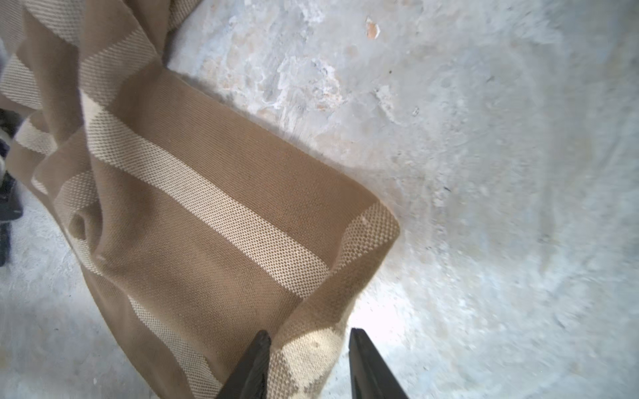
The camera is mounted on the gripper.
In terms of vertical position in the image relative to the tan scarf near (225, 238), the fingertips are further down.
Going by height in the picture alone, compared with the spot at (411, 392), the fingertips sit higher.
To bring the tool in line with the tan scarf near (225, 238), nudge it left.
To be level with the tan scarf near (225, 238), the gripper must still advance 0.085 m.
